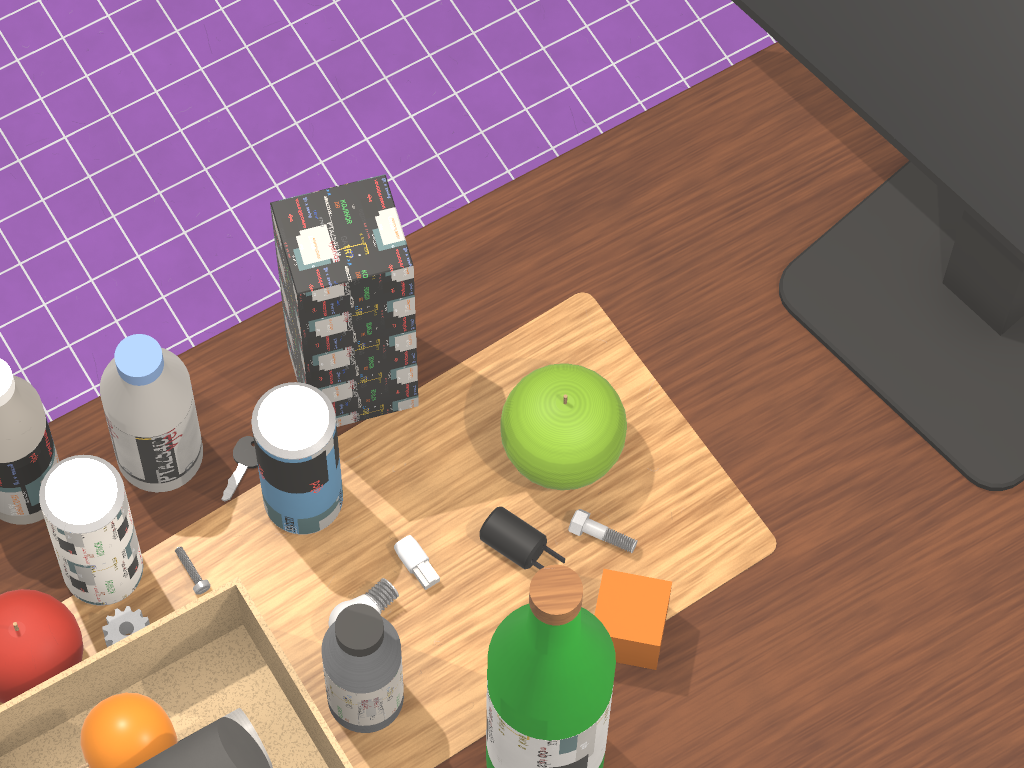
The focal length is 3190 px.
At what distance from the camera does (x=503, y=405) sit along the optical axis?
84.91 inches

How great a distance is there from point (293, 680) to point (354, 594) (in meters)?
0.119

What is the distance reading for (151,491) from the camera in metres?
2.128

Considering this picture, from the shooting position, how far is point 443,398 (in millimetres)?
2158

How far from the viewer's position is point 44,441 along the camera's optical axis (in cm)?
203.9

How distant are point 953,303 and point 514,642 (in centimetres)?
49.3

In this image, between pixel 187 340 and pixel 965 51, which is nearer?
pixel 965 51

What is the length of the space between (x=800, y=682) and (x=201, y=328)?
4.067 feet

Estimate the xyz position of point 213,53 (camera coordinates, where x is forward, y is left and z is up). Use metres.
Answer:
(3.318, 0.311, 0.344)

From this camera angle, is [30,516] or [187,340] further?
[187,340]

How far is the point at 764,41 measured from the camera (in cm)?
333.2

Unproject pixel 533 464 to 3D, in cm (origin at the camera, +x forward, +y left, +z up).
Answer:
(208.0, -1.4, -5.3)

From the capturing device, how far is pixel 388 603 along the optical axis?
6.825ft

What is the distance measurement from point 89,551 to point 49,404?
116.5 cm

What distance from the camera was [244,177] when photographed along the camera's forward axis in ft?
10.686

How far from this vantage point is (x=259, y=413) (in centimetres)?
200.5

